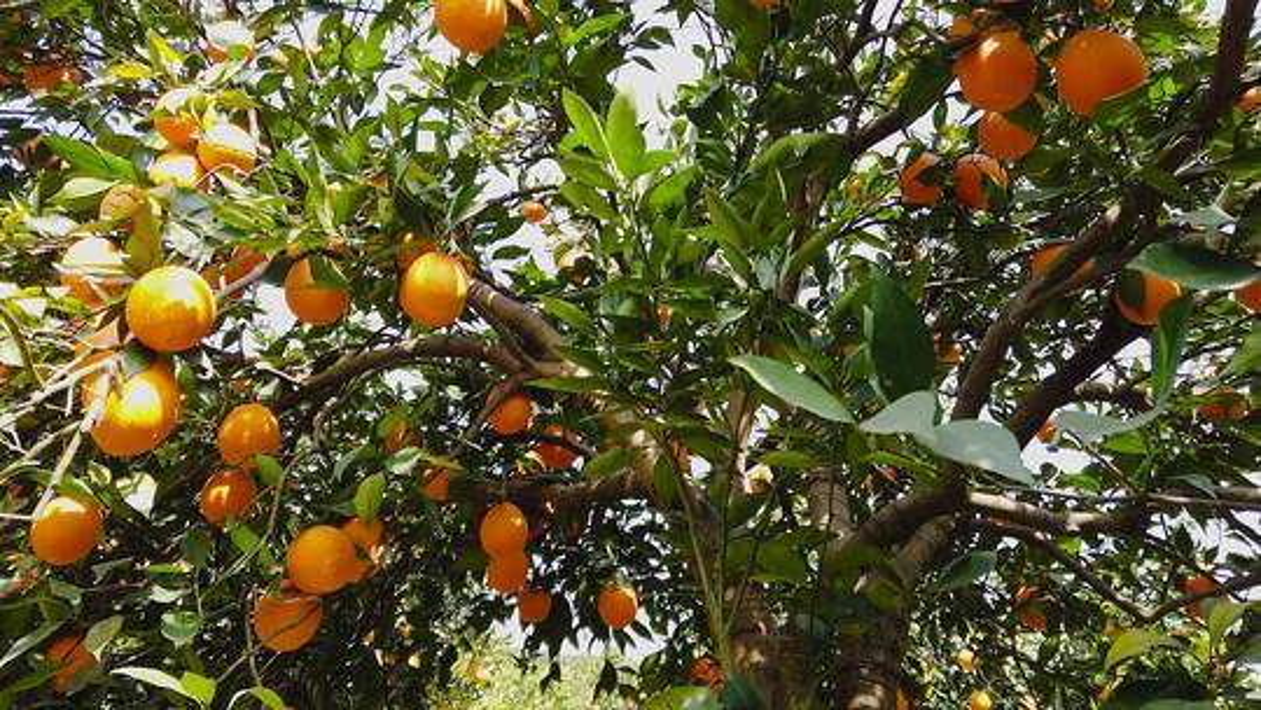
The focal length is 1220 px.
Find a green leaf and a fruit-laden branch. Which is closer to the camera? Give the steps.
Green leaf: pixel (792, 386), depth ~ 68.0 cm
Fruit-laden branch: pixel (402, 358), depth ~ 157.6 cm
Compare the depths: 68.0 < 157.6
Closer to the camera: green leaf
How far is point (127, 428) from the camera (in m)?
1.159
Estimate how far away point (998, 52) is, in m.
1.135
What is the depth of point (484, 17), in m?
1.298
